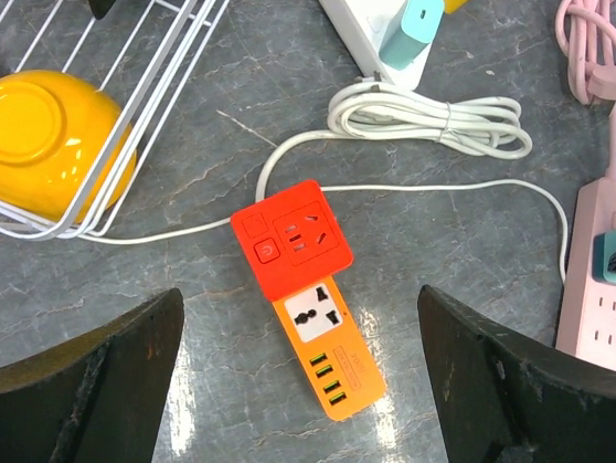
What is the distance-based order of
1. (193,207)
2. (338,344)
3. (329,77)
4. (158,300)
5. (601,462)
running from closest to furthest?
(601,462), (158,300), (338,344), (193,207), (329,77)

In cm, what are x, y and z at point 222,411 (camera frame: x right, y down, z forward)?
(-6.5, 13.7, 32.3)

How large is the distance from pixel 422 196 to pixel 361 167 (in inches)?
2.30

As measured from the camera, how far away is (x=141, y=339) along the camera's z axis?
0.364 ft

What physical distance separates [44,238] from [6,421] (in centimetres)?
18.8

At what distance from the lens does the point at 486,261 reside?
37.4cm

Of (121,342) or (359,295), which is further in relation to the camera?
(359,295)

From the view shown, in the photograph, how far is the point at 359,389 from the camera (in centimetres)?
31.0

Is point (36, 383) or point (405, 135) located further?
point (405, 135)

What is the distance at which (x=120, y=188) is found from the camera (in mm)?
313

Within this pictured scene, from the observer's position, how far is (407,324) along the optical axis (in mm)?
355

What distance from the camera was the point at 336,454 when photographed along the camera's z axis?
328 mm

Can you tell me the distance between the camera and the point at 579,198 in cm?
39.0

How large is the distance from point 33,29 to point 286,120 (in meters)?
0.213

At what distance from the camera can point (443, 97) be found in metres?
0.396

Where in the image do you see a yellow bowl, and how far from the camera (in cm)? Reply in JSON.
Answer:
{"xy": [40, 134], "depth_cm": 26.4}

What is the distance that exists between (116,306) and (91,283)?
0.026 metres

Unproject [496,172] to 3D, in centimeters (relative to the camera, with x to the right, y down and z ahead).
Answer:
(16.9, -5.3, 39.1)
